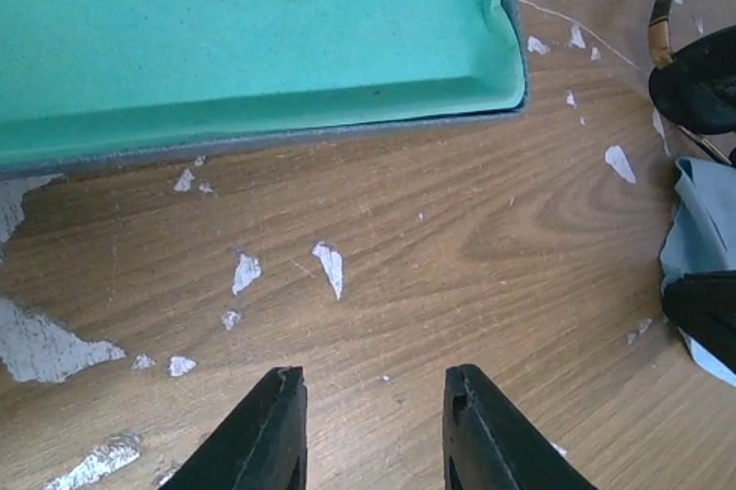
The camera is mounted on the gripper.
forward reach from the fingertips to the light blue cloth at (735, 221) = 16 cm.
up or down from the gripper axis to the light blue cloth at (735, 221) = Down.
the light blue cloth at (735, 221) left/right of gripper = Right.
